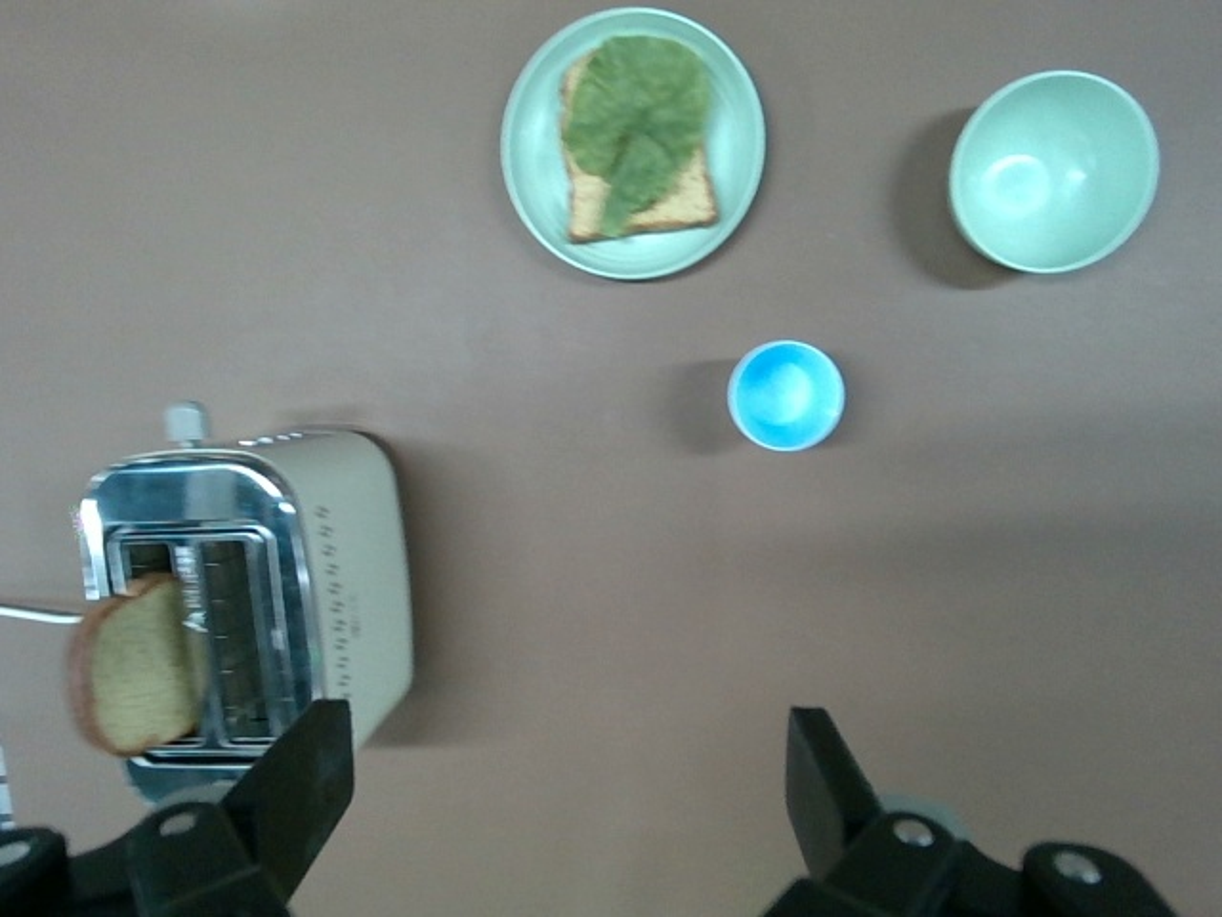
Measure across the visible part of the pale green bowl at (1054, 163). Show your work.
Real size ≈ 13.6 cm
Edge pixels: (1053, 71), (1053, 272)
Apparent size = 272 - 71 = 201 px
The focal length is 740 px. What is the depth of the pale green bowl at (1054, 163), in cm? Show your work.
Distance = focal length * real size / apparent size = 740 * 13.6 / 201 = 50.1 cm
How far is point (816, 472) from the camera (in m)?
0.607
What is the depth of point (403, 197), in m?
0.609
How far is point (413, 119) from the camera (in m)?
0.600
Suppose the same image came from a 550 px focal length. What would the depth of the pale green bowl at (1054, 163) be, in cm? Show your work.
Distance = focal length * real size / apparent size = 550 * 13.6 / 201 = 37.2 cm
